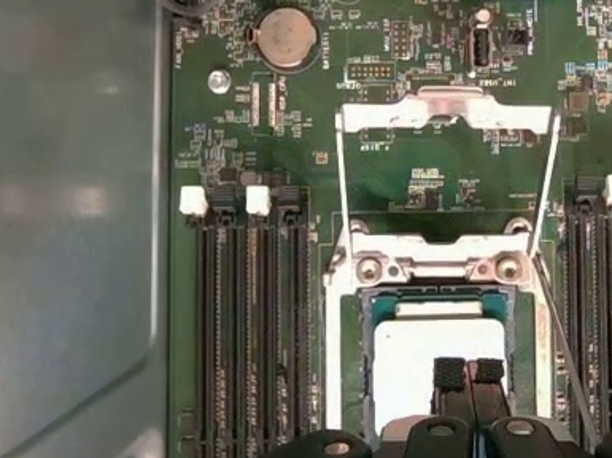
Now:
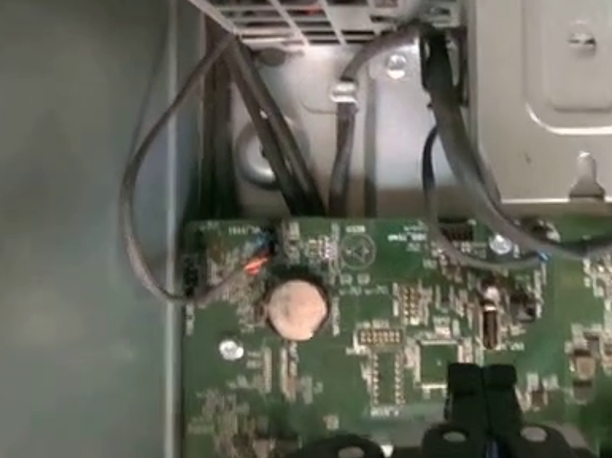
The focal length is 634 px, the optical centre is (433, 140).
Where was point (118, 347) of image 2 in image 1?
[103, 17]
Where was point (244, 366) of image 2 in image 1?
[232, 100]
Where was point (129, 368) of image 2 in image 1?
[115, 51]
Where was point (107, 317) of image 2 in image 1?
out of view
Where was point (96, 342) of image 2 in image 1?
out of view
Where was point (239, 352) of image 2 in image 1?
[227, 85]
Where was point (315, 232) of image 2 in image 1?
out of view
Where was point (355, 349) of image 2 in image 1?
[345, 83]
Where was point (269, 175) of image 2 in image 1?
out of view
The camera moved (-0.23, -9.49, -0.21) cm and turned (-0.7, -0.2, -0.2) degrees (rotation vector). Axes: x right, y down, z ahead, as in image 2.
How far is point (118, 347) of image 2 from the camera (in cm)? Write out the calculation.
Same point in image 1: (103, 17)
Lens distortion: small
Without the rotation = (103, 17) rotated by (0.7, 0.2, 0.2) degrees = (105, 8)
Parallax in y = 8 - 347 = -339 px
Pixels from centre = 8 - 140 = -132 px
Depth = (focal length * move down - pixels from centre * move ahead) / parallax = (634 * (-9.49) - (-132) * (-0.21)) / (-339) = (-6016.66 - 27.72) / (-339) = -6044.38 / (-339) = 17.8 cm
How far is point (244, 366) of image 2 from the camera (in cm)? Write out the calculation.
Same point in image 1: (232, 100)
Lens distortion: small
Without the rotation = (232, 100) rotated by (0.7, 0.2, 0.2) degrees = (234, 92)
Parallax in y = 92 - 366 = -274 px
Pixels from centre = 92 - 140 = -48 px
Depth = (focal length * move down - pixels from centre * move ahead) / parallax = (634 * (-9.49) - (-48) * (-0.21)) / (-274) = (-6016.66 - 10.08) / (-274) = -6026.74 / (-274) = 22.0 cm
